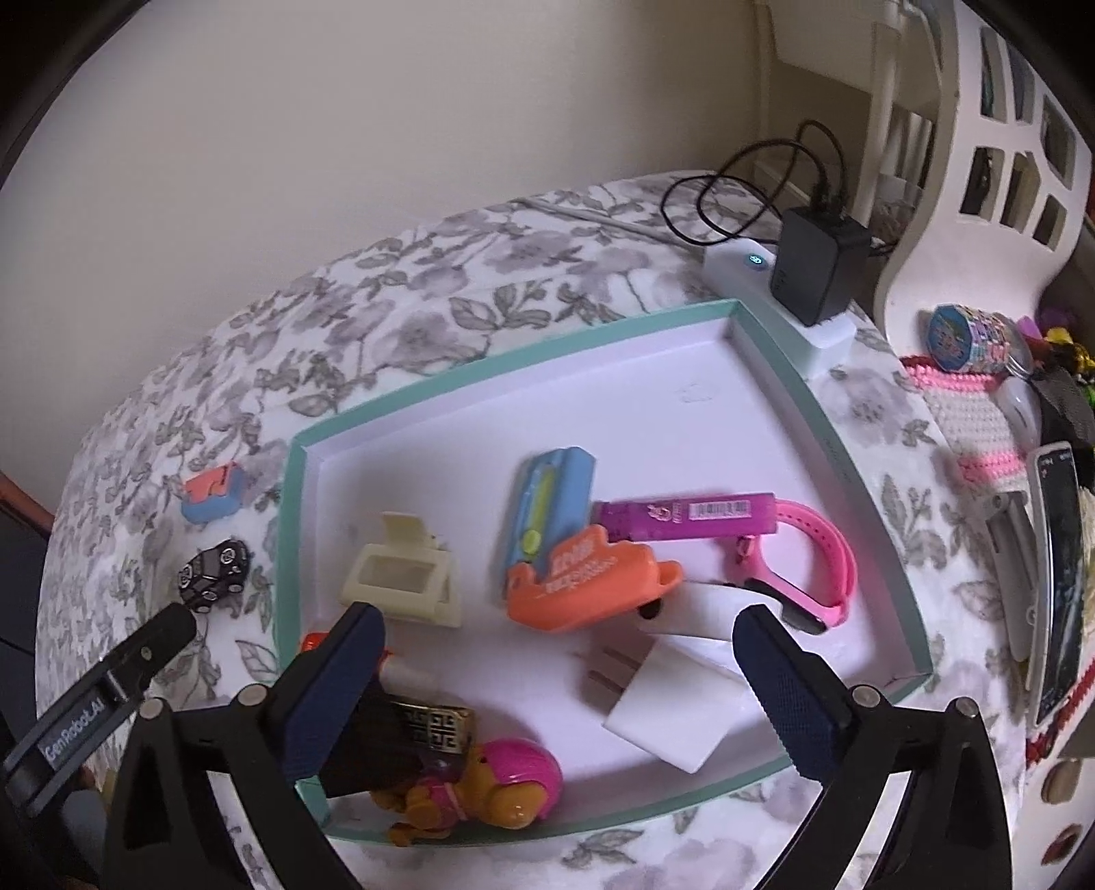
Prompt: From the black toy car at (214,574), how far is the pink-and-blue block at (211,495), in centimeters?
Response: 7.1 centimeters.

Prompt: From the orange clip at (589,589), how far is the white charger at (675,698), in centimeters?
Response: 5.4 centimeters.

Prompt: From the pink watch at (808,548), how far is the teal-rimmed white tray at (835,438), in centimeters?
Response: 5.6 centimeters.

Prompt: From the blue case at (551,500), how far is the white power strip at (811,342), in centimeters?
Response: 17.8 centimeters.

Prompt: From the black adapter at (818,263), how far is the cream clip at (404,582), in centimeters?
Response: 26.5 centimeters.

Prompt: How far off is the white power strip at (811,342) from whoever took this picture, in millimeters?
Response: 206 millimeters.

